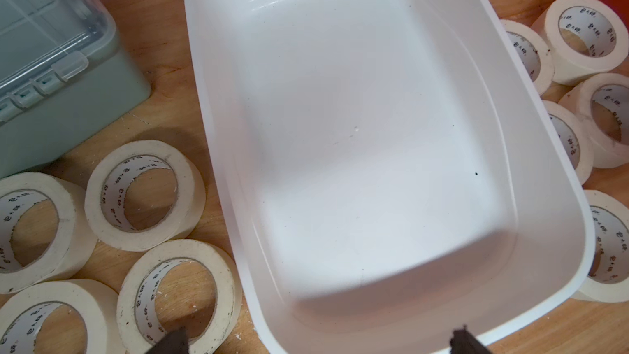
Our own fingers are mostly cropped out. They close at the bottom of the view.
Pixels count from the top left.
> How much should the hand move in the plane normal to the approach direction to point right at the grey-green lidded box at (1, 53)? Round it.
Left by 23 cm, up by 8 cm.
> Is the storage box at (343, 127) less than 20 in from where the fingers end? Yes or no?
Yes.
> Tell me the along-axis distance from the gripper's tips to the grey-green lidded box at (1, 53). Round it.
16 cm.
